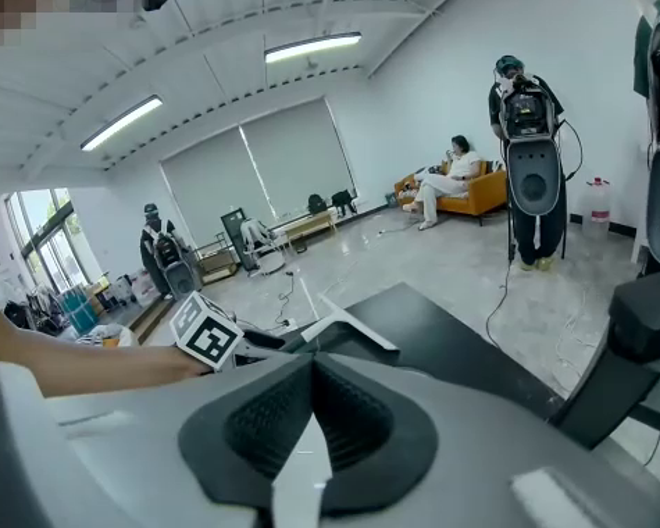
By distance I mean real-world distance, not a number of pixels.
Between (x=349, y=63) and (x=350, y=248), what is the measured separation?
3631mm

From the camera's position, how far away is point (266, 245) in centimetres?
298.1

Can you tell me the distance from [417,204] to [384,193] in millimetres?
1706

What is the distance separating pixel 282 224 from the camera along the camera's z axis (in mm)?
4229

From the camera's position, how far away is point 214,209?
3804 mm

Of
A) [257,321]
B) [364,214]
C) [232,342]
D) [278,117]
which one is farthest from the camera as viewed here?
[364,214]

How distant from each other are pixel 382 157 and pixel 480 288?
3694 mm

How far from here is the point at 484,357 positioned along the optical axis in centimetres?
26.6

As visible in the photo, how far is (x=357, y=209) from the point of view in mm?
4444

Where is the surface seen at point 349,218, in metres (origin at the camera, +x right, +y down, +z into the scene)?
(0.426, -0.972, 4.453)

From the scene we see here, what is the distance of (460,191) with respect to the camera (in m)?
2.44

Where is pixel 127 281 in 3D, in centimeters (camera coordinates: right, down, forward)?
(-405.8, 42.2, 315.6)

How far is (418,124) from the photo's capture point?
314.2cm

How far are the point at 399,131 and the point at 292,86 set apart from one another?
2.32 m

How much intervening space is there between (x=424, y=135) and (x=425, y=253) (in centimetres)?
240.9

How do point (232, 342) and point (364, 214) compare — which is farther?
point (364, 214)

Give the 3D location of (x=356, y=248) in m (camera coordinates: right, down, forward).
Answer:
(0.382, -0.228, 3.012)

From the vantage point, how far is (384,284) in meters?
1.98

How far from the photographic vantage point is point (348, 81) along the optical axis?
3.46 m

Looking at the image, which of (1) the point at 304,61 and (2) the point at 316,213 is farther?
(2) the point at 316,213

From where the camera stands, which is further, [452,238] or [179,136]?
[179,136]

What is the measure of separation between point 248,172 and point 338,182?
188.0cm

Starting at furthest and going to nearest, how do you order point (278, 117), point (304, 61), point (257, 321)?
point (278, 117) > point (304, 61) > point (257, 321)
